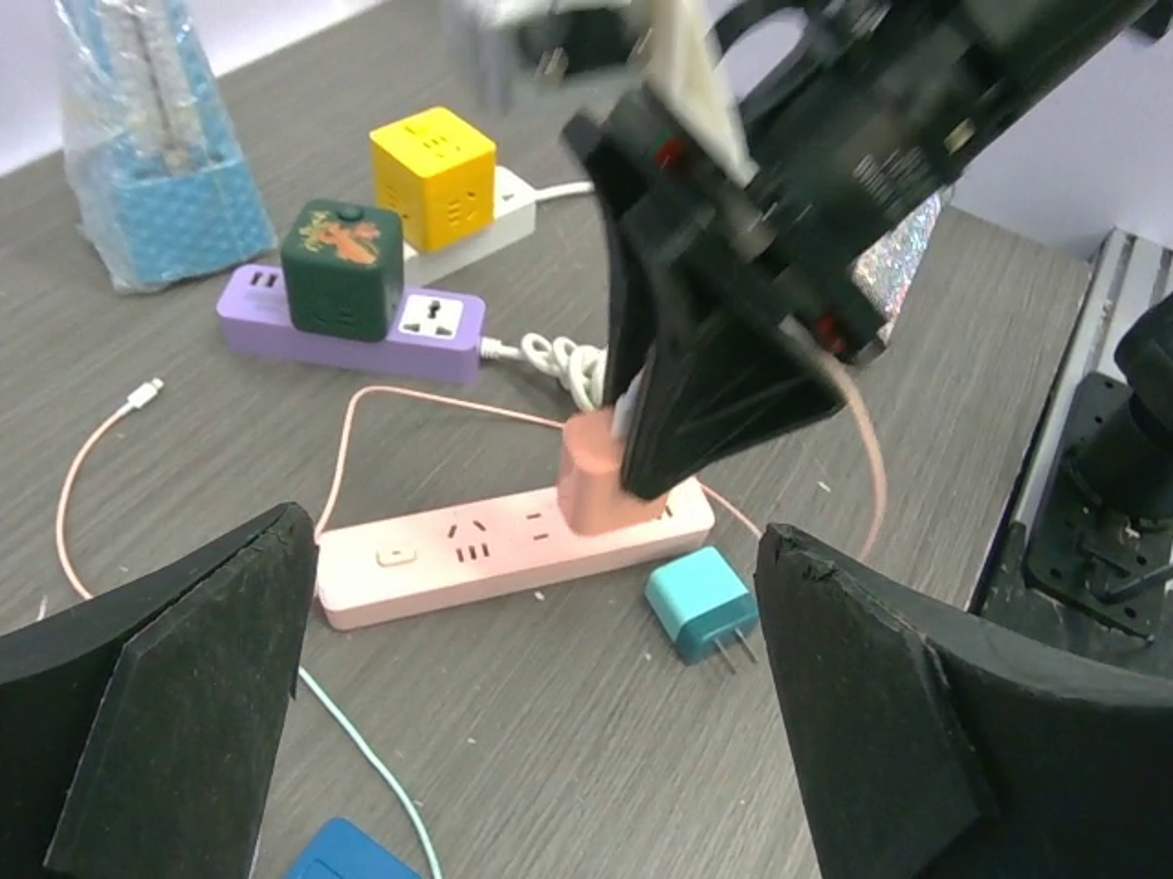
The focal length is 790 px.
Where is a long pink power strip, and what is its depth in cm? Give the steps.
Location: (420, 563)
Edges: (504, 497), (523, 590)
Span in pixels = √((523 − 504)² + (590 − 497)²) = 95 px
Physical span ≈ 4.8 cm
Depth = focal length × physical span ÷ span in pixels = 790 × 4.8 ÷ 95 = 39.9 cm
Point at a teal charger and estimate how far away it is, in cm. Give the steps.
Location: (697, 594)
Edges: (677, 558), (724, 639)
Span in pixels = √((724 − 677)² + (639 − 558)²) = 94 px
Physical span ≈ 4.5 cm
Depth = focal length × physical span ÷ span in pixels = 790 × 4.5 ÷ 94 = 37.8 cm
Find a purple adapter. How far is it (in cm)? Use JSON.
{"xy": [426, 348], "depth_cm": 47.2}
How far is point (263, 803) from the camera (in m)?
0.12
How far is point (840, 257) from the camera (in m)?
0.21
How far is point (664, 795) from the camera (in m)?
0.35
